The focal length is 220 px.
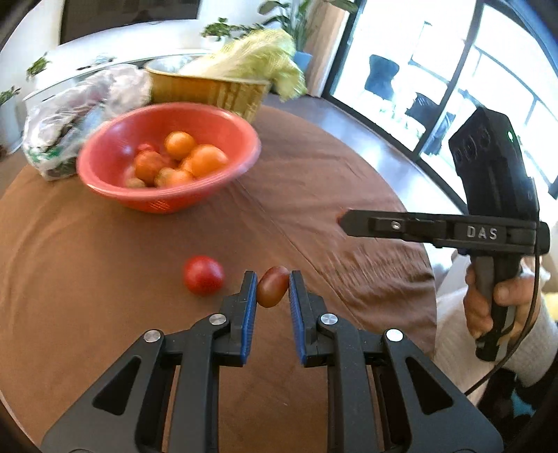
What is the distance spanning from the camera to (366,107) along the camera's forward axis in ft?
7.484

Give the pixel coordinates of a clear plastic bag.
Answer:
(80, 112)

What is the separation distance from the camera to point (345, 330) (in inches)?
2.84

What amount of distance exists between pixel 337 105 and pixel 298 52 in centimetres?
97.8

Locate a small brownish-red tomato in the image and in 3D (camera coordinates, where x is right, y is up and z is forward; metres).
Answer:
(273, 286), at (0.000, -0.035, 0.115)

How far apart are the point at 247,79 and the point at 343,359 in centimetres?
33.9

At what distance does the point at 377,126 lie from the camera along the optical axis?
2.150 metres

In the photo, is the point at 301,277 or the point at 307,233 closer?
the point at 301,277

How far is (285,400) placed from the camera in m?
0.114

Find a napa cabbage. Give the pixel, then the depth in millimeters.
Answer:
(255,56), 250 millimeters

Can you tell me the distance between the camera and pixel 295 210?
241 millimetres

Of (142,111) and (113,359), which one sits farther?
(142,111)

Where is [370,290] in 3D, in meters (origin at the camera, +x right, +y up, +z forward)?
(0.097, -0.067, 0.189)

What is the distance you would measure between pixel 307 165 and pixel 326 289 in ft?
0.641

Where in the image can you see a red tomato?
(203,274)

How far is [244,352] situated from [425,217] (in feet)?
0.383

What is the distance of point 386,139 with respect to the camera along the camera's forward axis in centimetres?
210.8

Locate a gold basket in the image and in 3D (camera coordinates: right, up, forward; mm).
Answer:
(209,91), at (-88, 185, 253)

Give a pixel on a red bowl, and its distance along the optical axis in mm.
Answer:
[115,188], 130 mm

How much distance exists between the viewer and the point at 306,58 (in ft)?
5.786

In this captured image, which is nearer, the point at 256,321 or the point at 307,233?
the point at 256,321

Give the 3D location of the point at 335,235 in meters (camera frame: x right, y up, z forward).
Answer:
(0.069, -0.013, 0.230)

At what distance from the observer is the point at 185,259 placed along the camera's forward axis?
0.561ft
